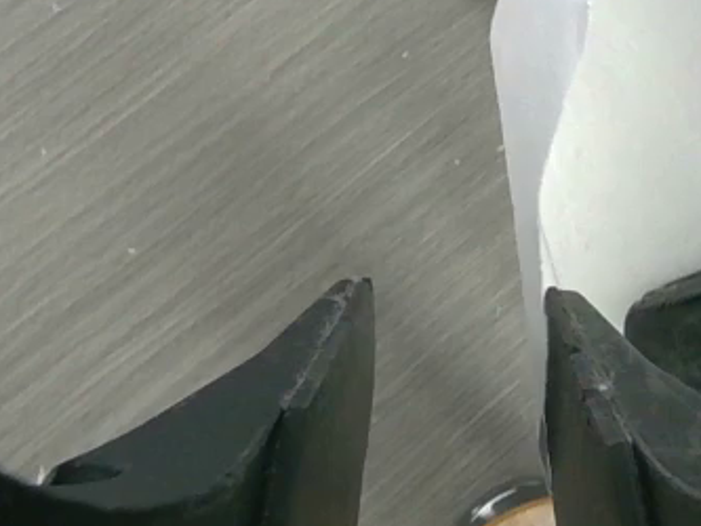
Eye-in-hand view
The camera's distance to point [53, 108] comes out to 44.1 centimetres.
Going straight from point [11, 365] to point [285, 165] covers 14.9 centimetres.
From where the picture was taken, point [285, 165] is about 42.9 centimetres away.
Point [457, 367] sits 41.3 centimetres from the camera.
Point [123, 243] has a depth from the camera of 43.1 centimetres.
